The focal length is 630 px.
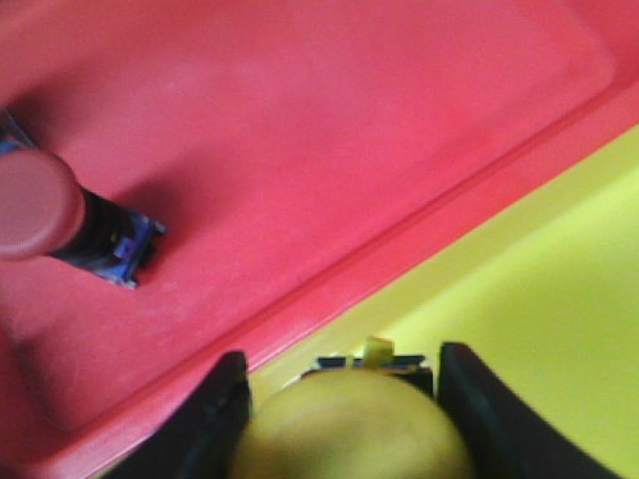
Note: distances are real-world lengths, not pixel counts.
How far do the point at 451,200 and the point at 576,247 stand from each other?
58mm

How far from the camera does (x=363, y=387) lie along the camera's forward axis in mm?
92

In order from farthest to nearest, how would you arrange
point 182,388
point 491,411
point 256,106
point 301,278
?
point 256,106
point 301,278
point 182,388
point 491,411

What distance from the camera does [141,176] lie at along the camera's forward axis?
289 mm

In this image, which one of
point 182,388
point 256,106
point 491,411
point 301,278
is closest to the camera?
point 491,411

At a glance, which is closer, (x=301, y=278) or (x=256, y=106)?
(x=301, y=278)

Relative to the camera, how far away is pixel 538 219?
0.253 metres

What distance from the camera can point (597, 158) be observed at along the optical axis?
0.239 m

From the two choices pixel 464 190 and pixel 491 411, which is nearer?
pixel 491 411

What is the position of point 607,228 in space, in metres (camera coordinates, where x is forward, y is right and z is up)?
(0.250, 0.115, 0.004)

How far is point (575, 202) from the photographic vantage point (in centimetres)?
25.4

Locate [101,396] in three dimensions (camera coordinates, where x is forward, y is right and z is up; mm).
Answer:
(269, -90, -65)

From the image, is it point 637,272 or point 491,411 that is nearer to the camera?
point 491,411

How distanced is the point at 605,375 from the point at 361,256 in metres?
0.102

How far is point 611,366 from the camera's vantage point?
0.781 feet

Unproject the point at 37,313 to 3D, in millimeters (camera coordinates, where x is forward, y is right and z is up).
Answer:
(282, -123, -32)

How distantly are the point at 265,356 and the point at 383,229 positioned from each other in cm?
7.3

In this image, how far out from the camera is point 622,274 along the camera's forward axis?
0.804 ft

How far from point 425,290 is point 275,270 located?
0.209ft

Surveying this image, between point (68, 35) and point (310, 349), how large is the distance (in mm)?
198

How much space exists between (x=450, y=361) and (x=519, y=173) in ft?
0.488

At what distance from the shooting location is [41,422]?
0.268m

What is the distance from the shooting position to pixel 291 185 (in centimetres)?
27.6
